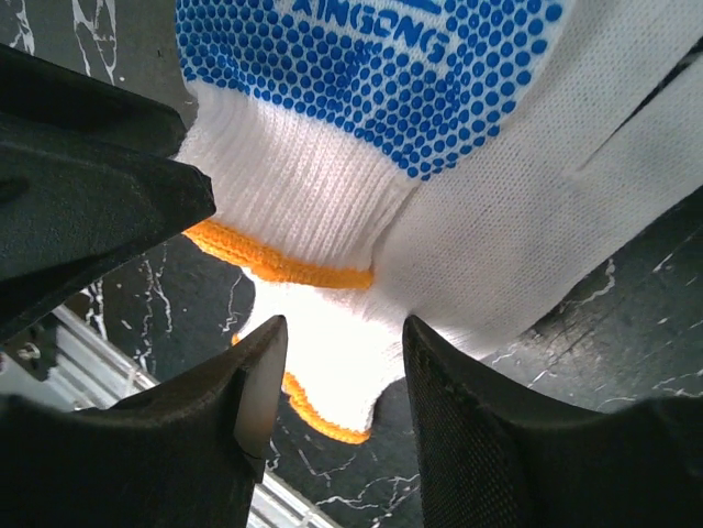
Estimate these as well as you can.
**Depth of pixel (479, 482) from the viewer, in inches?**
approx. 2.6 inches

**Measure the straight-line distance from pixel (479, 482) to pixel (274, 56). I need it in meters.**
approx. 0.121 meters

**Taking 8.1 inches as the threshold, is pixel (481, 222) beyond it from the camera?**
no

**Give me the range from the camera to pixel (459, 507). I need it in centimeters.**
approx. 7.7 centimeters

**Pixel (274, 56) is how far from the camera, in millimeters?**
approx. 127 millimeters

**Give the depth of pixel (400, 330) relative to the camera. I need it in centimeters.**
approx. 15.3 centimeters

